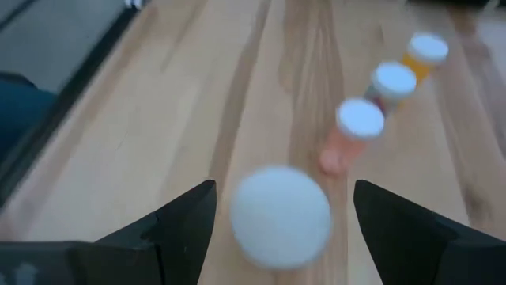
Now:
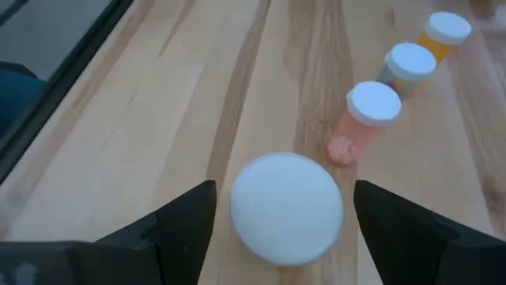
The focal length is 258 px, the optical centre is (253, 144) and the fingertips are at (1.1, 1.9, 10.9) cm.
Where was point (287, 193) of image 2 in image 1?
[281, 203]
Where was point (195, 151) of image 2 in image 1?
[197, 159]
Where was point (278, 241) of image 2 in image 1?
[273, 247]
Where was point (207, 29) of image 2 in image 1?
[206, 46]
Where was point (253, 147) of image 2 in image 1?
[251, 158]
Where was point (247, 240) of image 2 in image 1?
[245, 245]
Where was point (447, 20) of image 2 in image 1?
[426, 43]
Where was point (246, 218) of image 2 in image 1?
[245, 225]
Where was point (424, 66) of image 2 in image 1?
[406, 85]
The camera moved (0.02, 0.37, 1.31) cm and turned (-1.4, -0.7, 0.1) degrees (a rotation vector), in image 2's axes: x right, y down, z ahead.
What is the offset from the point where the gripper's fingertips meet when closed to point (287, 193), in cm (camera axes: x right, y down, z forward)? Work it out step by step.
Same point in image 1: (281, 203)
Lens distortion: small
Without the rotation = (281, 203) rotated by (1.4, 0.7, -0.1) degrees = (284, 196)
Parallax in x = 284 - 287 = -3 px, too small to triangulate
Estimated depth: about 10.2 cm
Right of the camera = (x - centre x) * depth / focal length = (287 - 253) * 10.2 / 258 = 1.3 cm
Down from the camera = (y - centre y) * depth / focal length = (193 - 144) * 10.2 / 258 = 1.9 cm
Offset = (right, down, depth) - fingertips = (1.3, 1.9, 10.2) - (1.1, 1.9, 10.9) = (0.2, 0.0, -0.7) cm
Between the fingers? yes
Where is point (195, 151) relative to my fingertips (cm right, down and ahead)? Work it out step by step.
Same point in image 1: (197, 159)
Lens distortion: small
Without the rotation = (197, 159) rotated by (1.4, 0.7, -0.1) degrees = (200, 153)
Parallax in x = 200 - 195 = 5 px, too small to triangulate
Estimated depth: about 18.3 cm
Right of the camera = (x - centre x) * depth / focal length = (195 - 253) * 18.3 / 258 = -4.1 cm
Down from the camera = (y - centre y) * depth / focal length = (151 - 144) * 18.3 / 258 = 0.5 cm
Offset = (right, down, depth) - fingertips = (-4.1, 0.5, 18.3) - (1.1, 1.9, 10.9) = (-5.2, -1.4, 7.4) cm
Between the fingers? no
